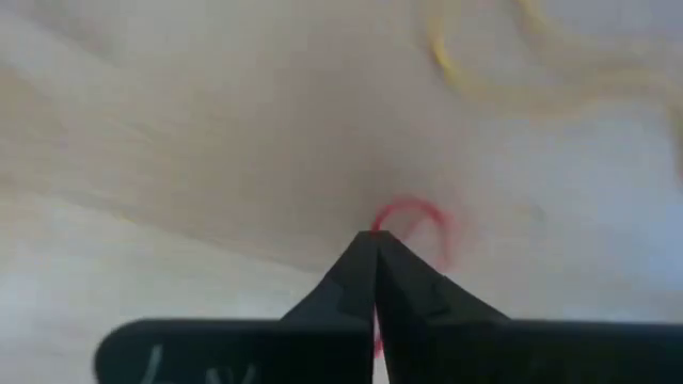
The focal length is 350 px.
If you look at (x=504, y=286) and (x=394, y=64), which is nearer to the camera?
(x=394, y=64)

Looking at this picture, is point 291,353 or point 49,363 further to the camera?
point 49,363

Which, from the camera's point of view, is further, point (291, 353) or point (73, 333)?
point (73, 333)

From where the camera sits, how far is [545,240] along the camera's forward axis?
0.392 ft

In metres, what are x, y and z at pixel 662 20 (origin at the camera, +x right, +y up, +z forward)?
(0.090, 0.048, 0.096)

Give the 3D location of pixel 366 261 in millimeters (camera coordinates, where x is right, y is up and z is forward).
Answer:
(6, -16, 80)

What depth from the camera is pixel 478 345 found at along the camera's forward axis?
42 mm

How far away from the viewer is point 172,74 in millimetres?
94

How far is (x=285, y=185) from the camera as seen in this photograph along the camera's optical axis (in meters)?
0.11

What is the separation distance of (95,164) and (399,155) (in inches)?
3.57

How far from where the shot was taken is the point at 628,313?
13.3 cm

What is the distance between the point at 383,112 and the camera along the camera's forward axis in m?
0.10

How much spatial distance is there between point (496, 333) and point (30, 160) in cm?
12.6

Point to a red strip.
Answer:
(376,344)

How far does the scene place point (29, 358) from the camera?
0.409ft

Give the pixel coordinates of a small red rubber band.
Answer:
(414,222)

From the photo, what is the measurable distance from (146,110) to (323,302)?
0.248 feet

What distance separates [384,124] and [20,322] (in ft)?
0.46

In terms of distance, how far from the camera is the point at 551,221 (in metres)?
0.12
